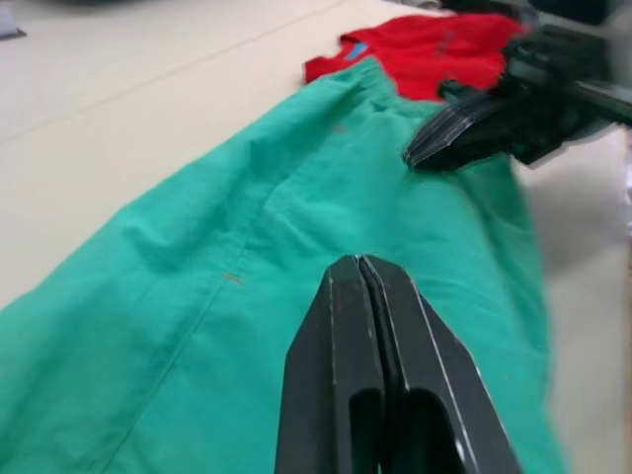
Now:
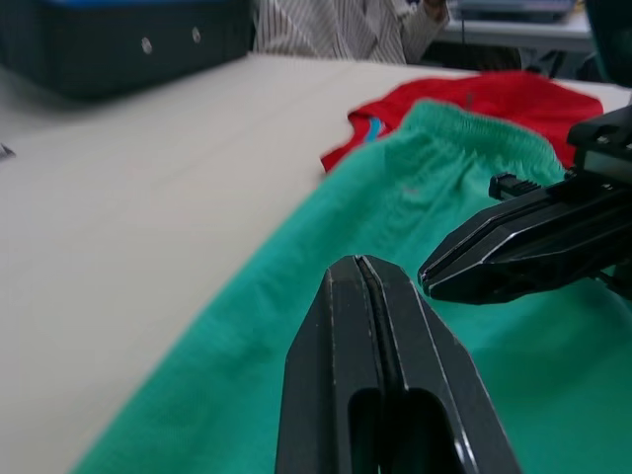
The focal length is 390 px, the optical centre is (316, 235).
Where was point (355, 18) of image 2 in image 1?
out of view
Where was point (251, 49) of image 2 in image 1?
out of view
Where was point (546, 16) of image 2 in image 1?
out of view
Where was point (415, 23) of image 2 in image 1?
out of view
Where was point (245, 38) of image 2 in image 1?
out of view
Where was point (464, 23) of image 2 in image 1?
out of view
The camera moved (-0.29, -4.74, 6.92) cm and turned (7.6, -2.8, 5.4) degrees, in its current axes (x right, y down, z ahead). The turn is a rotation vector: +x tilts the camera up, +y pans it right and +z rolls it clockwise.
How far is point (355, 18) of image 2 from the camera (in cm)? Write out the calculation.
Same point in image 1: out of view, so can't triangulate
Estimated depth ≈ 78.2 cm
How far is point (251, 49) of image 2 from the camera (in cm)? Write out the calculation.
Same point in image 1: out of view, so can't triangulate
Estimated depth ≈ 64.3 cm
